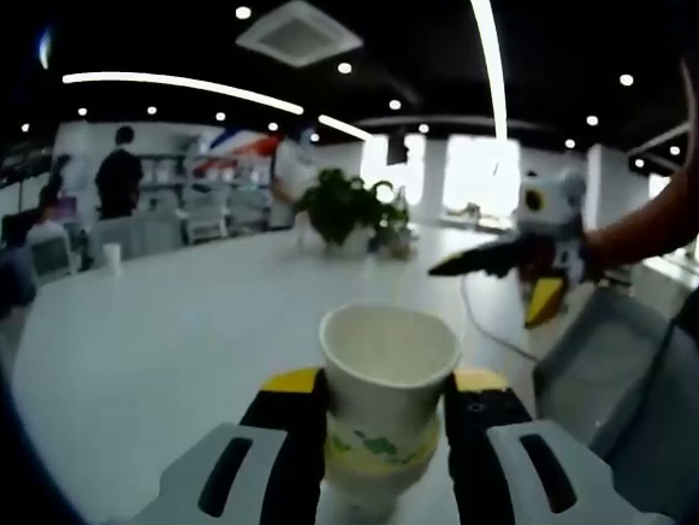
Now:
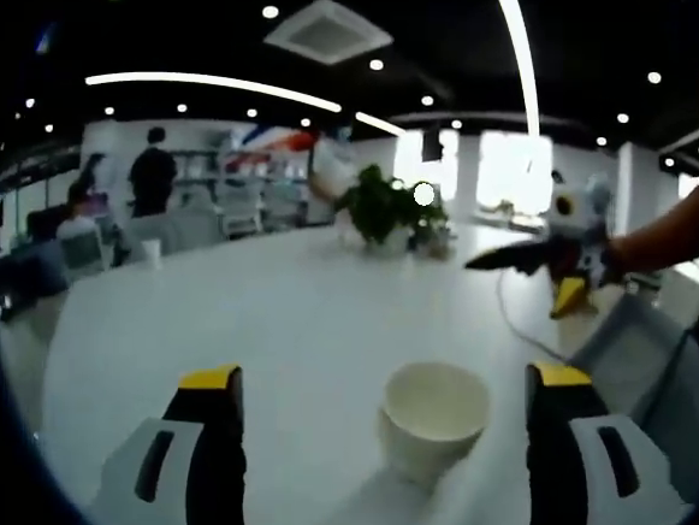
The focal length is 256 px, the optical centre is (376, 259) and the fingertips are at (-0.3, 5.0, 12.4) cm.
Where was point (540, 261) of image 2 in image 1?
[510, 265]
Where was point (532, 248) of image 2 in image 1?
[501, 249]
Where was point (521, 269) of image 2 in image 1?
[491, 272]
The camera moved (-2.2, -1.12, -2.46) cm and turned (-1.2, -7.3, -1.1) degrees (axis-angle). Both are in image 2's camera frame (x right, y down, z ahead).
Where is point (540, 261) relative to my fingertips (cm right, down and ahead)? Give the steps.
Match in image 1: (510, 265)
Lens distortion: too large to triangulate
Depth by eye ≈ 27.8 cm
Right of the camera ≈ 20.9 cm
Down from the camera ≈ 0.3 cm
From the fingertips = (right, down, depth) − fingertips = (20.9, 0.3, 27.8) − (-0.3, 5.0, 12.4) = (21.2, -4.7, 15.4) cm
Is that point where the fingertips would close? no
